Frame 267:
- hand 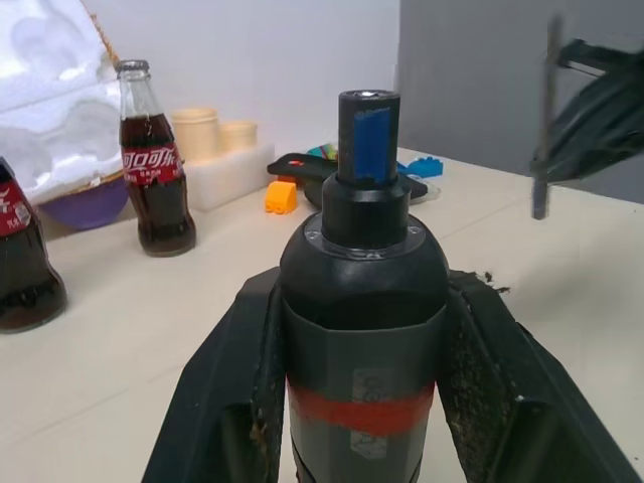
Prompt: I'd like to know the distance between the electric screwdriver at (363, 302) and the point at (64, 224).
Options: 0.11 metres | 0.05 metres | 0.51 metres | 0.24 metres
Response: 0.51 metres

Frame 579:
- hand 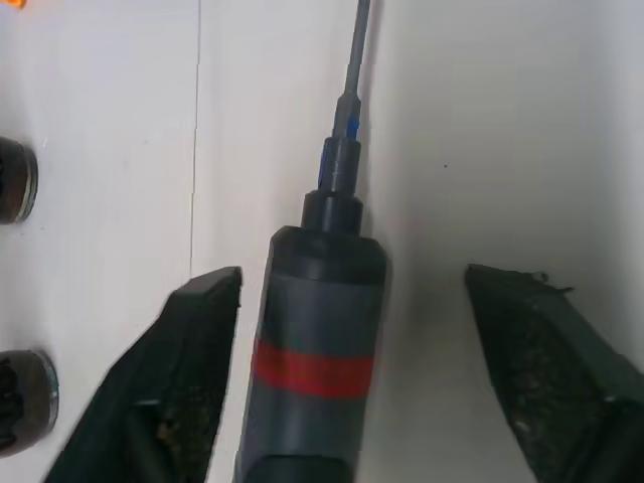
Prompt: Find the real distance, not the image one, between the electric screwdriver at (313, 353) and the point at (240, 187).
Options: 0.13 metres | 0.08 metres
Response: 0.08 metres

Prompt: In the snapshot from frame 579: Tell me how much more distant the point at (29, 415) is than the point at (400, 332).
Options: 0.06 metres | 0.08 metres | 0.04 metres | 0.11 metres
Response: 0.11 metres

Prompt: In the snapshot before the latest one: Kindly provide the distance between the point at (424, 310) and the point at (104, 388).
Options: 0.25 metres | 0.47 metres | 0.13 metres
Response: 0.25 metres

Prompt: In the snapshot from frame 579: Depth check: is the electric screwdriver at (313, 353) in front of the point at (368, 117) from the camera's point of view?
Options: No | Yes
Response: Yes

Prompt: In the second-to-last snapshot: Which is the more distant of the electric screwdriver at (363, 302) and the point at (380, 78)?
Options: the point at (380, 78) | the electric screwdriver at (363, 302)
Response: the point at (380, 78)

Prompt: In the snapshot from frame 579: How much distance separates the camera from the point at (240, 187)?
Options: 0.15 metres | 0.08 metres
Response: 0.15 metres

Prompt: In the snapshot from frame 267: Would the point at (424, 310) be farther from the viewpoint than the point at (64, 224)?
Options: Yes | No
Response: No

